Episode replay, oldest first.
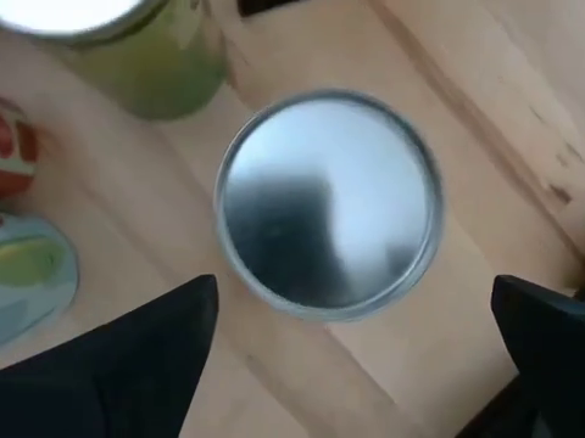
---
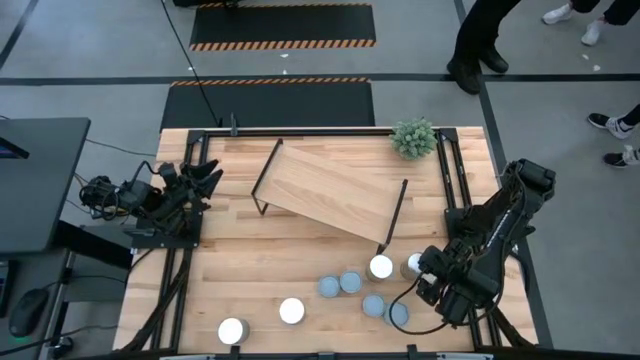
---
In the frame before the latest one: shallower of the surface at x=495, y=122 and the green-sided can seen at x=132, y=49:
the green-sided can seen at x=132, y=49
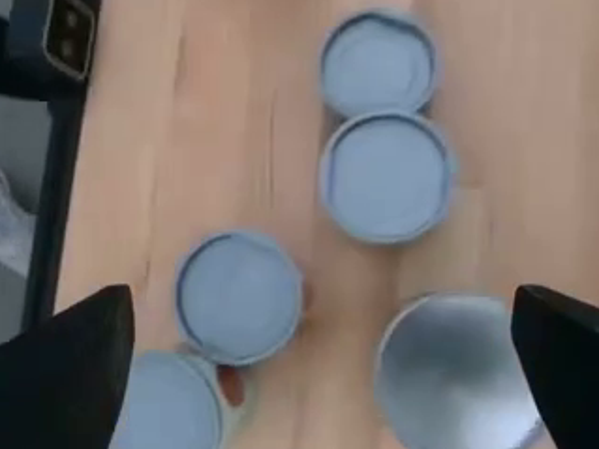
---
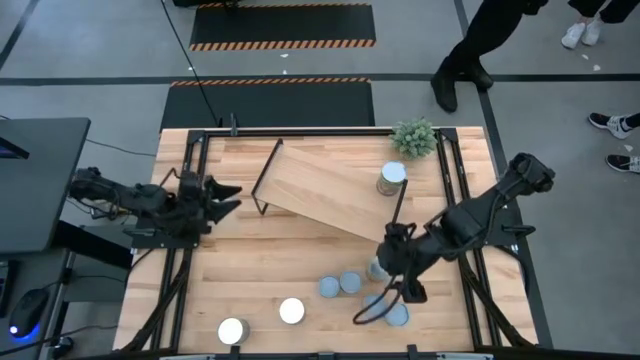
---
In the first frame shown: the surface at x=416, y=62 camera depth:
20.5 cm
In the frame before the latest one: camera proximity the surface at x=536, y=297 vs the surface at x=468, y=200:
the surface at x=536, y=297
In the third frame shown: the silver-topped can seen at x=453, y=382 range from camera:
23.5 cm
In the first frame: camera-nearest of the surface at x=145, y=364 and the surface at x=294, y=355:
the surface at x=145, y=364
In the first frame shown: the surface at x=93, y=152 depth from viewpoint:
20.0 cm
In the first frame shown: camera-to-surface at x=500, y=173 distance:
20.6 cm
